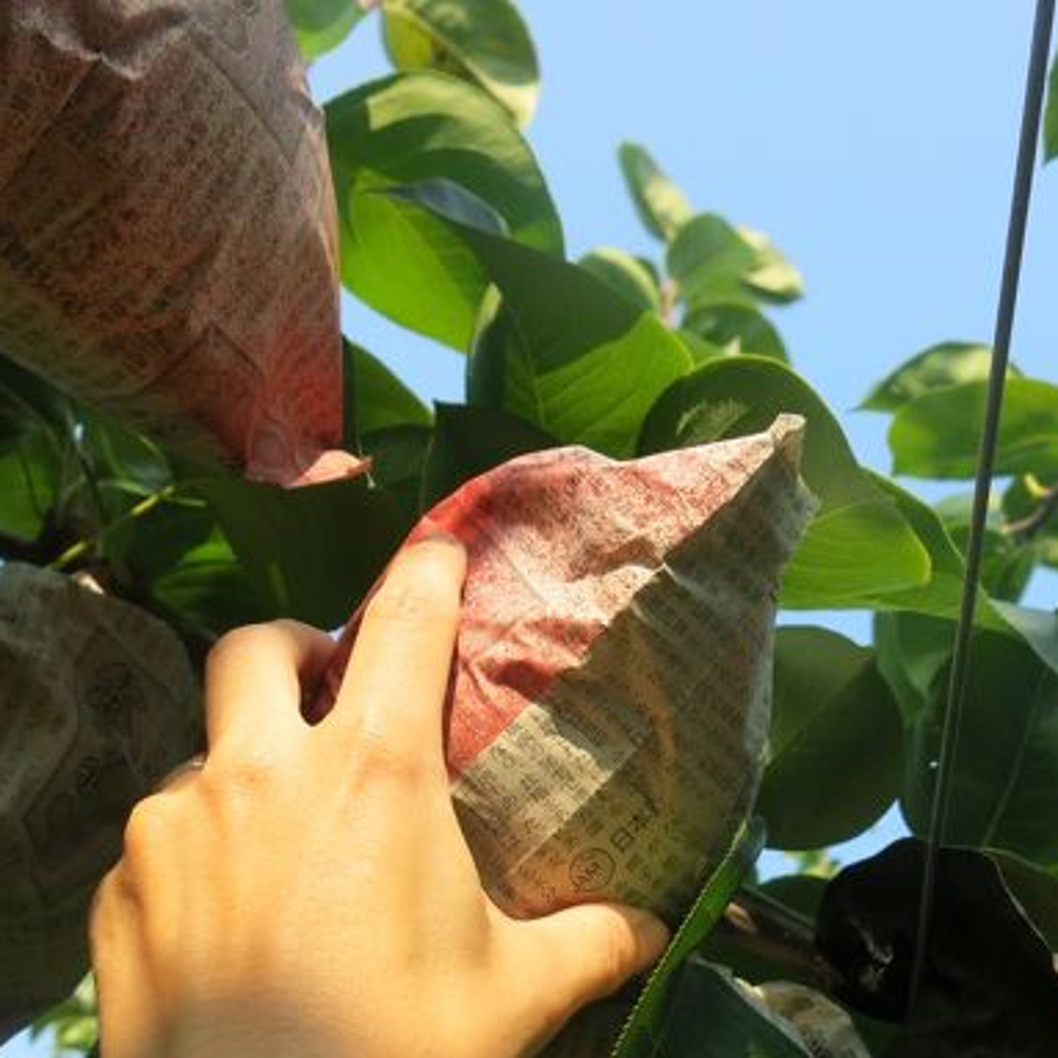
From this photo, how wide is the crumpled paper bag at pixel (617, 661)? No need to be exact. around 12 centimeters
